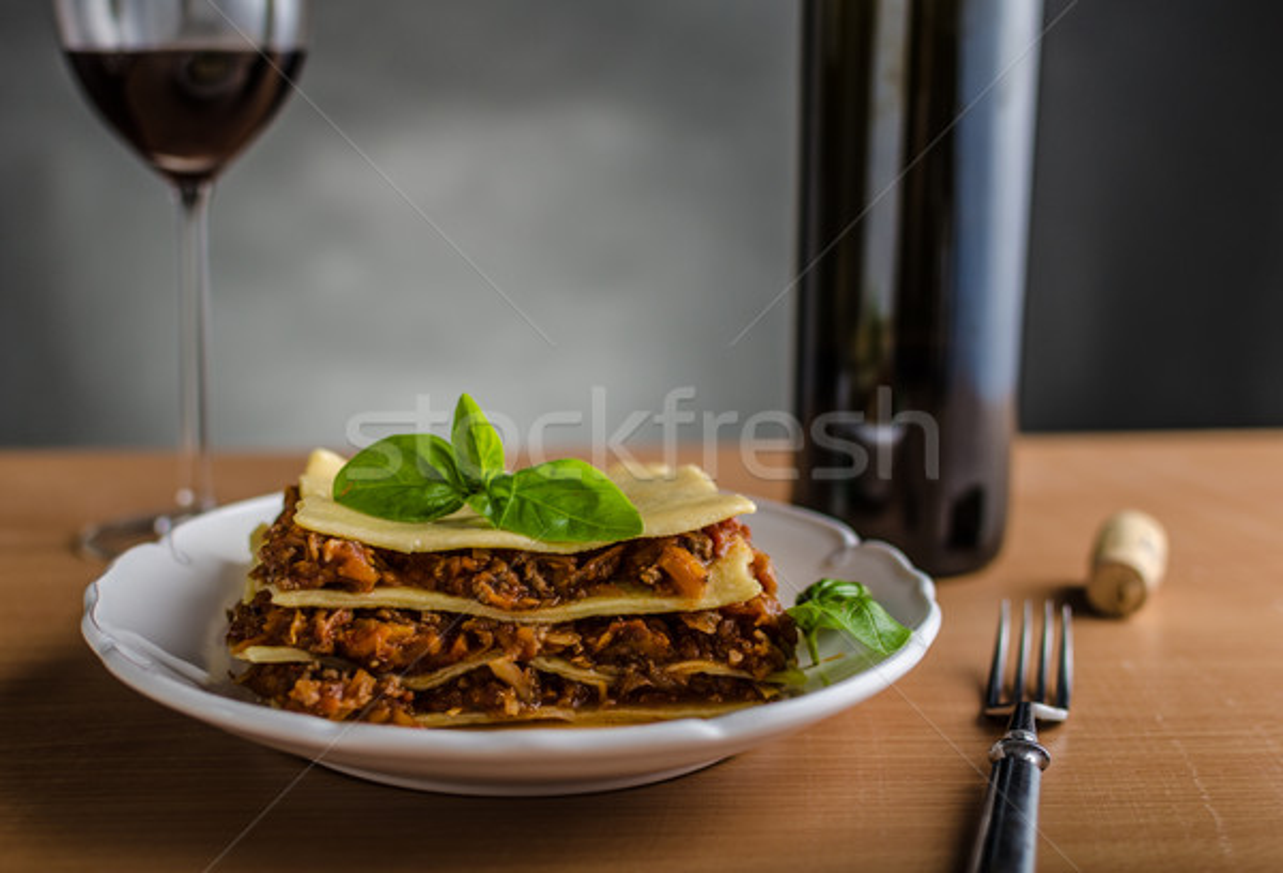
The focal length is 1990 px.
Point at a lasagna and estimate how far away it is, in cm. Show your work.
Pixel: (509, 615)
Endpoints: (232, 615), (787, 615)
Span in the image = 787 − 232 = 555 px
Real span ≈ 14.1 cm
Depth = focal length × real span / span in the image = 1990 × 14.1 / 555 = 50.6 cm
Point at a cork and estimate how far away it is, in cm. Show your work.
Pixel: (1125, 563)
Endpoints: (1108, 615), (1142, 512)
Span in the image = √((1142 − 1108)² + (615 − 512)²) = 108 px
Real span ≈ 3.5 cm
Depth = focal length × real span / span in the image = 1990 × 3.5 / 108 = 64.5 cm
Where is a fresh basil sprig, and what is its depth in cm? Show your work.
Pixel: (484, 484)
Endpoints: (347, 463), (640, 514)
Span in the image = √((640 − 347)² + (514 − 463)²) = 297 px
Real span ≈ 7.7 cm
Depth = focal length × real span / span in the image = 1990 × 7.7 / 297 = 51.6 cm
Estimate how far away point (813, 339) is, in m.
0.688
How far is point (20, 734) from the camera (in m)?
0.514
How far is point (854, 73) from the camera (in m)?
0.656
